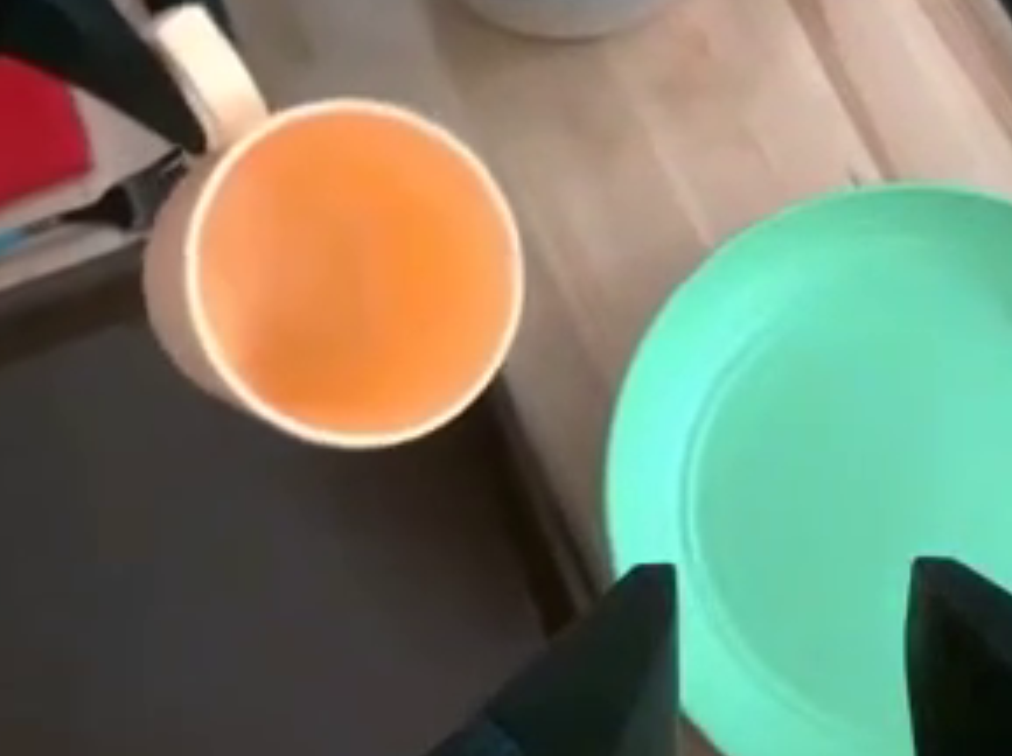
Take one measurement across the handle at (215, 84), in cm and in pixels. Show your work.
Real size ≈ 3.6 cm
Opposite edges: (174, 9), (243, 135)
Apparent size = √((243 - 174)² + (135 - 9)²) = 144 px
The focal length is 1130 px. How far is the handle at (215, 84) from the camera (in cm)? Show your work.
Distance from the camera = focal length · real size / apparent size = 1130 · 3.6 / 144 = 28.2 cm
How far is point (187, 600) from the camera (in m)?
0.420
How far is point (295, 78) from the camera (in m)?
0.495
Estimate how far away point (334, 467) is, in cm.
44.0
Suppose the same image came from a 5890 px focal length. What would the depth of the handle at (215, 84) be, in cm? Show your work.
Distance from the camera = focal length · real size / apparent size = 5890 · 3.6 / 144 = 147.2 cm
